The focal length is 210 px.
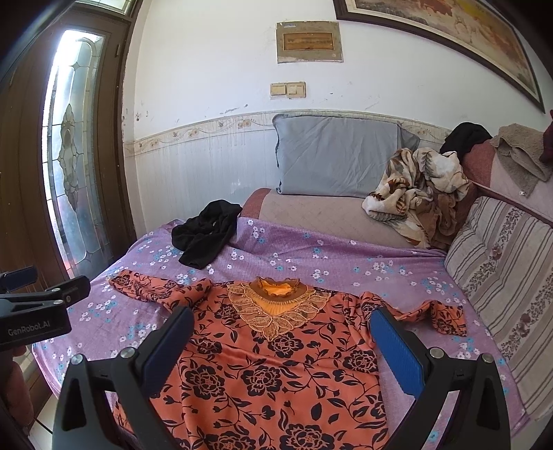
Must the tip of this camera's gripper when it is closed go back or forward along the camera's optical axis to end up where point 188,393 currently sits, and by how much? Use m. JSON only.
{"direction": "forward", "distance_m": 0.129}

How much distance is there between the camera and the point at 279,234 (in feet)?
2.542

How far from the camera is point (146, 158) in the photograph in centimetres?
106.4

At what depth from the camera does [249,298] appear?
55.4 cm

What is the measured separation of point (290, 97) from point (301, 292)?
0.873m

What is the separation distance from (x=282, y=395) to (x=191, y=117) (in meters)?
1.247

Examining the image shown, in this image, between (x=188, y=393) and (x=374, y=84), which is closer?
(x=188, y=393)

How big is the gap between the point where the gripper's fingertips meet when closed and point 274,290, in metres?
0.463

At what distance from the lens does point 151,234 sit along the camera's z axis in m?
0.930

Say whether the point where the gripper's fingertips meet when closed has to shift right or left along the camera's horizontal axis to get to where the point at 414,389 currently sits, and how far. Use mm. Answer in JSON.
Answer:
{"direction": "right", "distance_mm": 52}

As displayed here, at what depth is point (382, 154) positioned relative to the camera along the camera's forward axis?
0.774 m

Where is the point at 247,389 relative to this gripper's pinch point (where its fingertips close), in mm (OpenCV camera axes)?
(-58, 216, 175)

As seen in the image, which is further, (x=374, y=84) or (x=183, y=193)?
(x=183, y=193)

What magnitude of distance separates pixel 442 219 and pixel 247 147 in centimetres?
92.1

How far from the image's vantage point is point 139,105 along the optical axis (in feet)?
3.027

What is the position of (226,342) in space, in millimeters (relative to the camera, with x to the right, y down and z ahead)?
(-116, 210, 410)

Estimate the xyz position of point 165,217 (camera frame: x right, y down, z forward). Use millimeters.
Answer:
(-737, -167, 1212)

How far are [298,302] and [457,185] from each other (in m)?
0.669

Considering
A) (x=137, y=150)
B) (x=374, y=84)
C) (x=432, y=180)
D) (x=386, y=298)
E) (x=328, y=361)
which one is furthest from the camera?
(x=137, y=150)

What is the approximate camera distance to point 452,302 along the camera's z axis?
0.460 meters

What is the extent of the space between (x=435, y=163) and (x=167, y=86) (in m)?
1.424

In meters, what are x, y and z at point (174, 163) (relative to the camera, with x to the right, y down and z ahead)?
(-0.609, -0.466, 1.053)

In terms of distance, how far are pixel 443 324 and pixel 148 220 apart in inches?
63.39

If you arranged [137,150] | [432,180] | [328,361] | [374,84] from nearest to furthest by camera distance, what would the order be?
1. [328,361]
2. [432,180]
3. [374,84]
4. [137,150]

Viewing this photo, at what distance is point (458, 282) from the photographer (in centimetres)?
53.0

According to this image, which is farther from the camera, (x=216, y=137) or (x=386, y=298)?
(x=216, y=137)

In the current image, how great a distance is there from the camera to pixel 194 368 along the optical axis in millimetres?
312
